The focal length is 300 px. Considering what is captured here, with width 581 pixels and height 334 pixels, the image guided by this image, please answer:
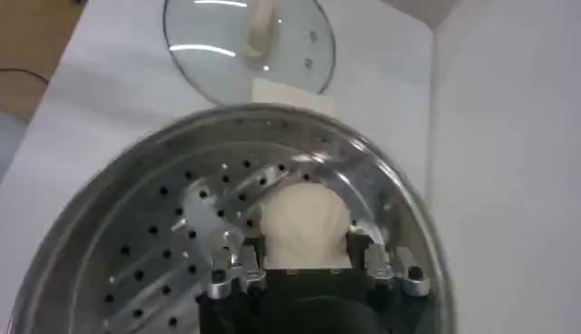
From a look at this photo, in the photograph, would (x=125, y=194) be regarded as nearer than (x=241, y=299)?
No

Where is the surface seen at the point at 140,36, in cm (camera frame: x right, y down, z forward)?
(-22.6, -20.0, 43.5)

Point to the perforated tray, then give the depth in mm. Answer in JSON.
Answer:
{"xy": [182, 245], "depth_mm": 251}

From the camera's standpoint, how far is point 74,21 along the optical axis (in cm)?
109.9

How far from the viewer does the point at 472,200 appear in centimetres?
45.1

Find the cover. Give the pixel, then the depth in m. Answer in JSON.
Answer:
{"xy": [248, 41], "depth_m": 0.452}

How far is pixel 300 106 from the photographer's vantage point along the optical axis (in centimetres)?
26.0

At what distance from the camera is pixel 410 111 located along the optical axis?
564 millimetres

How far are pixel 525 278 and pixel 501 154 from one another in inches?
6.73

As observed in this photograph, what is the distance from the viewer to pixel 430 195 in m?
0.530

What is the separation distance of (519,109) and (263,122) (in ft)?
1.279

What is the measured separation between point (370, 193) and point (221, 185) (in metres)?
0.140

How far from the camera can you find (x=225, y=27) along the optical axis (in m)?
0.481

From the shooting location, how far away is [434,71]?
0.607 metres

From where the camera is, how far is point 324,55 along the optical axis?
1.739 ft

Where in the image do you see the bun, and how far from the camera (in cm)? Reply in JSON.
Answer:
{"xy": [304, 227], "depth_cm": 19.5}

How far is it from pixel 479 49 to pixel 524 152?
22.3cm

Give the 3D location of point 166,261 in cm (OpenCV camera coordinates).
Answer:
(-10.4, 7.5, 24.3)

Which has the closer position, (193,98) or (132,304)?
(132,304)
